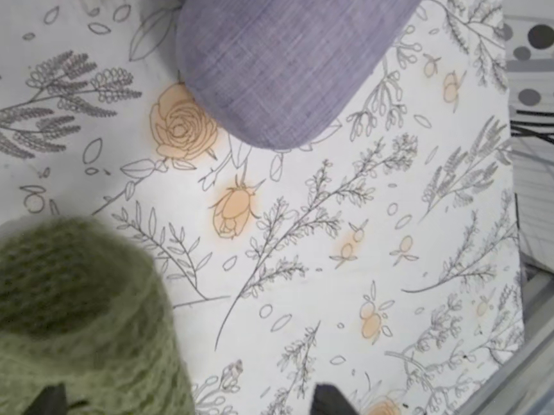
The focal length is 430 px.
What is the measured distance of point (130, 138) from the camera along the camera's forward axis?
13.7cm

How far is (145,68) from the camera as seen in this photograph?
0.440 ft

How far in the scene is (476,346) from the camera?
0.31 m

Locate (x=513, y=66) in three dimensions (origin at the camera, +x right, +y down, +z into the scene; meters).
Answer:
(0.157, -0.093, 0.329)

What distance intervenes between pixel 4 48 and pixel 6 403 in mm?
101

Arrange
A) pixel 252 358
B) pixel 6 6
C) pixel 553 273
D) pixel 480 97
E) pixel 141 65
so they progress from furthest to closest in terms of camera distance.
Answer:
pixel 553 273, pixel 480 97, pixel 252 358, pixel 141 65, pixel 6 6

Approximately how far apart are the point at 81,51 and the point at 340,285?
0.15m

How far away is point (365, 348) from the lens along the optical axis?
241 millimetres

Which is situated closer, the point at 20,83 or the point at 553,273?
the point at 20,83

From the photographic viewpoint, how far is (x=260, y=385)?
7.98 inches

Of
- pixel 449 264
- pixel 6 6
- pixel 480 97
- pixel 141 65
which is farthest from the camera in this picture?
pixel 449 264

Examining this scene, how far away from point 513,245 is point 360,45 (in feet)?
0.69

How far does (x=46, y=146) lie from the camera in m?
0.12

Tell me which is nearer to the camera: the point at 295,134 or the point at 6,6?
the point at 6,6

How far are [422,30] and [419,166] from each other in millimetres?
60

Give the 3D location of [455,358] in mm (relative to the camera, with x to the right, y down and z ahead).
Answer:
(101, 82, 295)

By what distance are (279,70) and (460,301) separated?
20.6 centimetres

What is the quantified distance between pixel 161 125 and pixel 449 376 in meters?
0.24

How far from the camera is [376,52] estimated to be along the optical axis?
14.5cm

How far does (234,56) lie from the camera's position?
0.387 ft

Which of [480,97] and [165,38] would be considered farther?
[480,97]

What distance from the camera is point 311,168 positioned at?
0.19 m

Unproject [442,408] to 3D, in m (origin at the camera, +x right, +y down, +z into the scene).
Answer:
(0.095, 0.112, 0.301)
